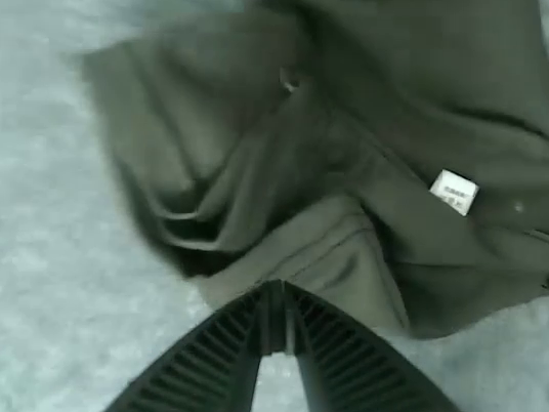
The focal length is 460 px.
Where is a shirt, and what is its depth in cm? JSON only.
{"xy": [393, 152], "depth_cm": 17.9}
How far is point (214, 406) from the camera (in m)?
0.086
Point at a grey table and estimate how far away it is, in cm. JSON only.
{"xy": [45, 306], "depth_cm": 22.1}
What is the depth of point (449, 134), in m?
0.175
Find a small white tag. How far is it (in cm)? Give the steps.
Position in the image: (454, 192)
Edges: (437, 178), (472, 202)
Apparent span = sqrt((472 - 437)^2 + (202 - 178)^2) = 42 px
Actual span: about 1.6 cm
Depth = focal length * actual span / apparent span = 460 * 1.6 / 42 = 17.5 cm
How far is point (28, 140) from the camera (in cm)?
20.3
